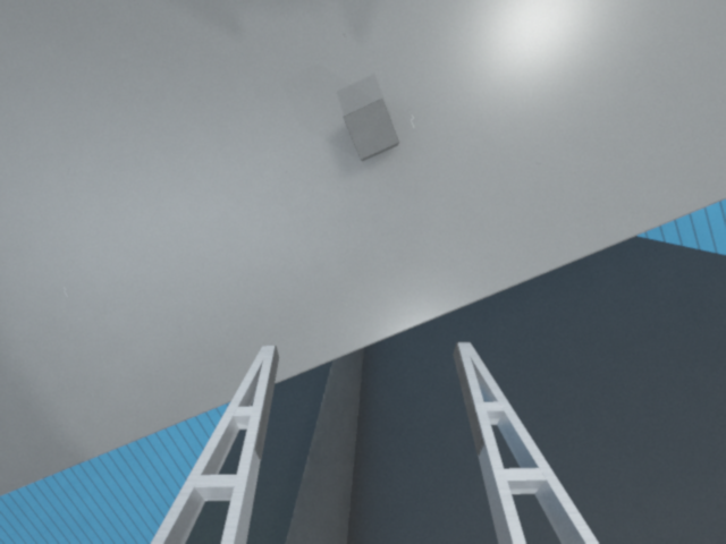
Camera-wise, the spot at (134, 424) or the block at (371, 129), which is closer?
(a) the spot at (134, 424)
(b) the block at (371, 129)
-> b
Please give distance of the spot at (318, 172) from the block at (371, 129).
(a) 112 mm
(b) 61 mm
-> b
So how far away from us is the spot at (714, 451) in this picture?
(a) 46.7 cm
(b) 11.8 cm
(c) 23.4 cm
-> a
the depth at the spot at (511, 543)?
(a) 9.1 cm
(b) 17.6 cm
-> a
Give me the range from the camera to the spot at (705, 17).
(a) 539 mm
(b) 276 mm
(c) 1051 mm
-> b
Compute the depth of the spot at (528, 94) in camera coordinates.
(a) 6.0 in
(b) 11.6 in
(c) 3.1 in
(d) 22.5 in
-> b
